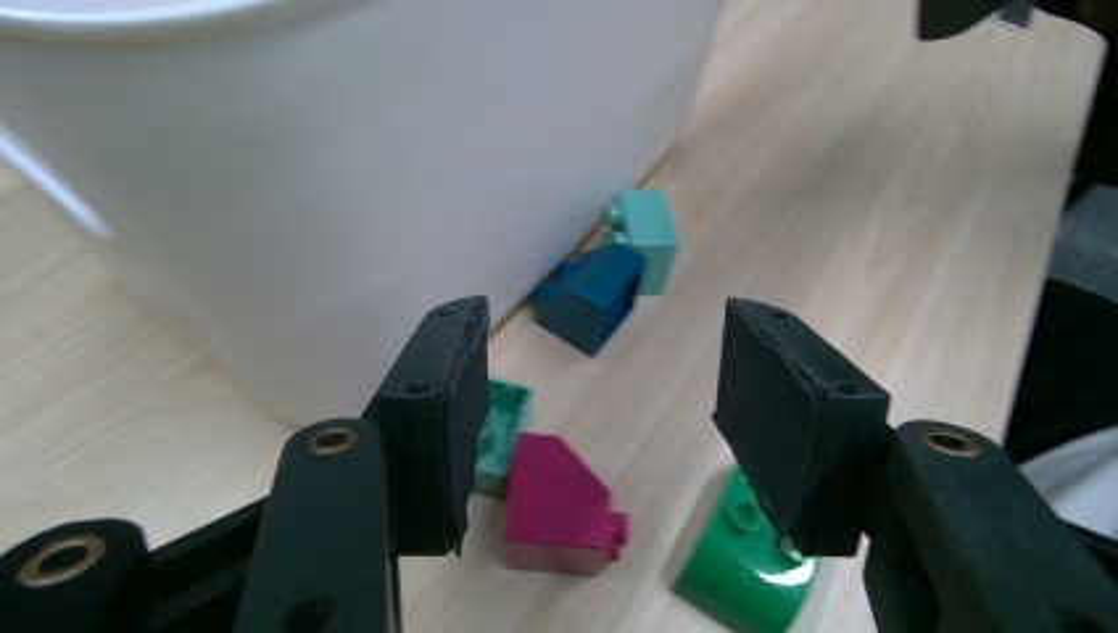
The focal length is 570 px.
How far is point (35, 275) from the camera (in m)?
0.233
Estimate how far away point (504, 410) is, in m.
0.191
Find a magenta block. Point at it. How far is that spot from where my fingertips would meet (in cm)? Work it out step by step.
Where the fingertips would meet: at (607, 354), depth ≈ 11.4 cm
Magenta block: at (565, 531), depth ≈ 15.3 cm
Ahead = object depth − fingertip depth = 15.3 − 11.4 = 3.9 cm
Right of the fingertips ≈ -0.8 cm
Down from the fingertips ≈ 5.0 cm
Straight-line distance = √(ahead² + right² + down²) = √(3.9² + (-0.8)² + 5.0²) = 6.4 cm
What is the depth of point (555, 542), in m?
0.152
